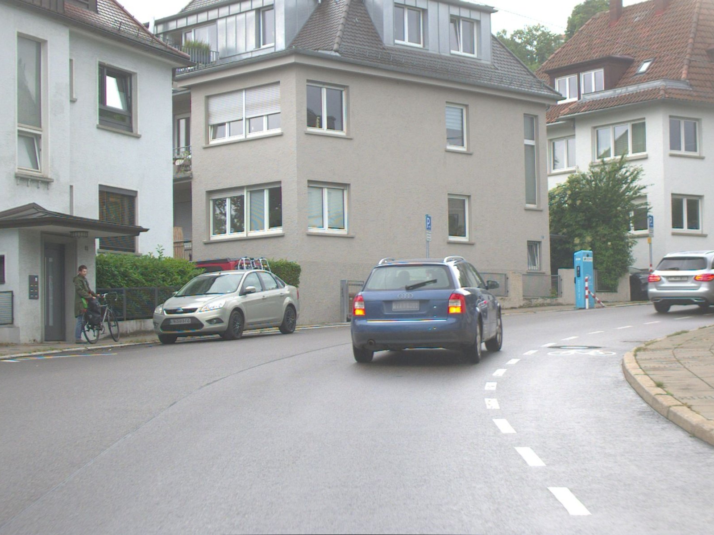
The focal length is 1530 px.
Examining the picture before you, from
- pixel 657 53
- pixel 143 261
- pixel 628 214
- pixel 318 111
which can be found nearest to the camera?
pixel 143 261

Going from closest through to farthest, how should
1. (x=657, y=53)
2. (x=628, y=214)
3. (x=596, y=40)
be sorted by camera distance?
(x=628, y=214) → (x=657, y=53) → (x=596, y=40)

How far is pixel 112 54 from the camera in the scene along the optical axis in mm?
37170

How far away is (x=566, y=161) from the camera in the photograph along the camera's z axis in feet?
213

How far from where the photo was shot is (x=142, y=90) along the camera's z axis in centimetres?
3896

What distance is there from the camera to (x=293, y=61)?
45.5 m

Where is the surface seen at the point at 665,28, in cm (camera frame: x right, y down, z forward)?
(1302, -1002, 6459)

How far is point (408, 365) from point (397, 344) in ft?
2.18

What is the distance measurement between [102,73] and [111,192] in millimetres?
2866

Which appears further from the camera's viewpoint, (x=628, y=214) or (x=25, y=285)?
(x=628, y=214)

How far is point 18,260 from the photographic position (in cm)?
3553

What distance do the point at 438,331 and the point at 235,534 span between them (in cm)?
1152

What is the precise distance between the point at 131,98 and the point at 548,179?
1947cm

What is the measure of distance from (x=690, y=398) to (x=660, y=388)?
1141 mm

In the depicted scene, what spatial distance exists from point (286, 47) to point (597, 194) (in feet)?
43.2

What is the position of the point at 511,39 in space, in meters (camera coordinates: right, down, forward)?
(5.39, -7.92, 53.47)

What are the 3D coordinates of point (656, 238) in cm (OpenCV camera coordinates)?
(1151, -109, 5883)

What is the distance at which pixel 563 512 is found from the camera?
29.4ft

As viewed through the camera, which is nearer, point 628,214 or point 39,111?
point 39,111

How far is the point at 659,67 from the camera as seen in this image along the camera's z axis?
62.2m

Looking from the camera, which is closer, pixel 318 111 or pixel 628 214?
pixel 318 111

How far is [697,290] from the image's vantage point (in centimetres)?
3489

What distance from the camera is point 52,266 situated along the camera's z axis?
3284 centimetres
